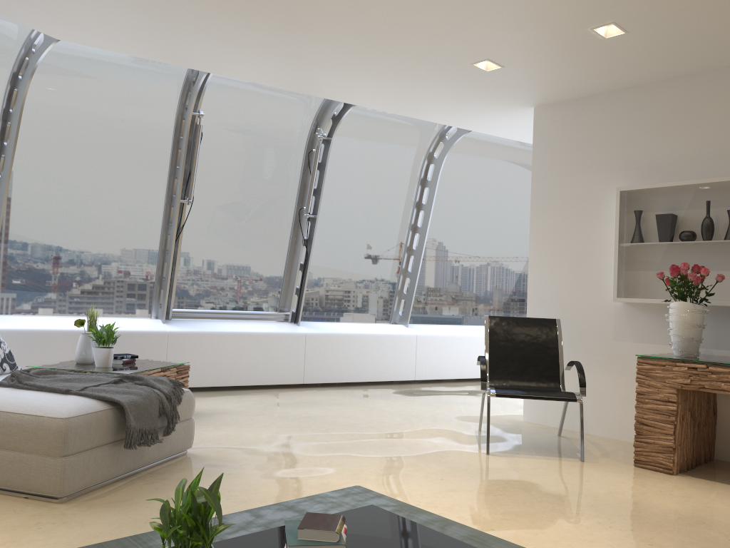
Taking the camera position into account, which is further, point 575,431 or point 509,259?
point 509,259

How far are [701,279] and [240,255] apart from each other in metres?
4.63

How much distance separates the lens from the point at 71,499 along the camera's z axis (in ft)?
10.2

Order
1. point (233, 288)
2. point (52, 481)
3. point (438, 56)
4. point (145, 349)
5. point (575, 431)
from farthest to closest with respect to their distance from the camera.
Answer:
point (233, 288) → point (145, 349) → point (575, 431) → point (438, 56) → point (52, 481)

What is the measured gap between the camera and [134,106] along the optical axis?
6172 mm

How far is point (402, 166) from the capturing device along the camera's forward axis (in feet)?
25.7

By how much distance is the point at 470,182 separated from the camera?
8383 mm

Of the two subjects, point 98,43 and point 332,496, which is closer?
point 332,496

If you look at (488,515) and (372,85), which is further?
(372,85)

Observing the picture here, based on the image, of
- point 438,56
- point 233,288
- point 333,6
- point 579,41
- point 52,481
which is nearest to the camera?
point 52,481

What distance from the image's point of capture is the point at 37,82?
572cm

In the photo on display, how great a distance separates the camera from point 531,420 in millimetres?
5717

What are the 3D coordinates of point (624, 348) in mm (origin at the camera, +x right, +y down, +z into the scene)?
(2113, 606, 5140)

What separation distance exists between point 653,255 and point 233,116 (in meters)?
4.28

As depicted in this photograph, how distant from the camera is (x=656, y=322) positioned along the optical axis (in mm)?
4967

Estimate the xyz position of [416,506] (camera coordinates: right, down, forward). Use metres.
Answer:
(0.27, 1.19, 3.25)

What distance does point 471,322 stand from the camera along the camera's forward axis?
29.8 feet

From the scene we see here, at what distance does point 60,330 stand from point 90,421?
3.11m

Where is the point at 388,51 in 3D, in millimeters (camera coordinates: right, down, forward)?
(178, -1661, 4713)

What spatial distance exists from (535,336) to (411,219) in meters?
3.24

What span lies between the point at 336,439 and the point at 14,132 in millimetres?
3883

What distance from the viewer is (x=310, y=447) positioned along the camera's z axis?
4416 millimetres

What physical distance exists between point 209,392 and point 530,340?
3.38 m
